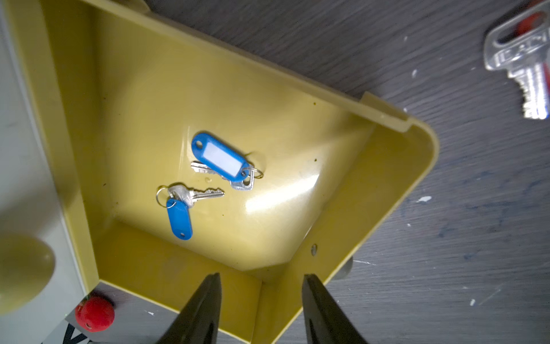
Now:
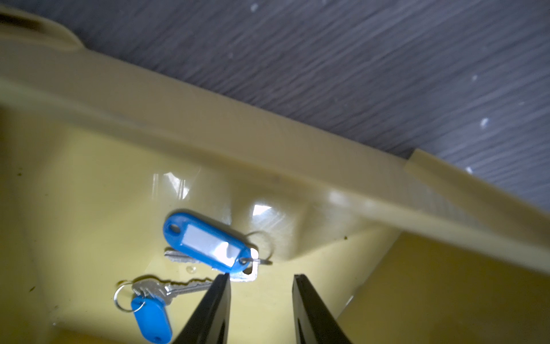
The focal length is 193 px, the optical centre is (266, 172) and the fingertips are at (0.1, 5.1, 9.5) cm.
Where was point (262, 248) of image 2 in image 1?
[257, 165]
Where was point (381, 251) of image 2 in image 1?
[341, 172]
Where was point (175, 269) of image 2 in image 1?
[197, 179]
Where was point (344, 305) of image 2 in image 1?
[315, 218]
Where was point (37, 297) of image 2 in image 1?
[106, 192]
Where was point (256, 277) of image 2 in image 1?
[252, 187]
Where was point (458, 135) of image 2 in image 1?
[396, 82]
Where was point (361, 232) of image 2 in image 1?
[327, 154]
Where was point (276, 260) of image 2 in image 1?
[266, 175]
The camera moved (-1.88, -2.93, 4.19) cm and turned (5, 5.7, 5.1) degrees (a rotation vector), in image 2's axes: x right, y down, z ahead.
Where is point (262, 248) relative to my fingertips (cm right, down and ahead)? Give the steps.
In image 1: (257, 165)
Lens distortion: small, but non-square pixels can throw off triangulation
Depth ≈ 10.5 cm
Right of the camera ≈ -0.2 cm
Down from the camera ≈ 3.8 cm
From the fingertips = (right, down, depth) - fingertips = (-0.2, 3.8, 10.5) - (0.1, 5.1, 9.5) = (-0.3, -1.3, 1.0) cm
If I closed now, would that point be between the fingertips? maybe
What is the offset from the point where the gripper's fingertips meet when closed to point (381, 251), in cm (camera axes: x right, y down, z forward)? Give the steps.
In image 1: (341, 172)
Lens distortion: small
Without the rotation = (341, 172) rotated by (-5, -5.7, -5.1) degrees = (320, 183)
Disparity in y = 183 - 251 = -68 px
Pixels from centre = 183 - 172 = 11 px
Depth = (focal length * move down - pixels from centre * move ahead) / disparity = (193 * (-2.93) - 11 * 4.19) / (-68) = (-565.49 - 46.09) / (-68) = -611.58 / (-68) = 9.0 cm
Right of the camera ≈ 5.4 cm
Down from the camera ≈ 3.4 cm
From the fingertips = (right, down, depth) - fingertips = (5.4, 3.4, 9.0) - (0.1, 5.1, 9.5) = (5.3, -1.7, -0.5) cm
If I closed now, would that point be between the fingertips? no
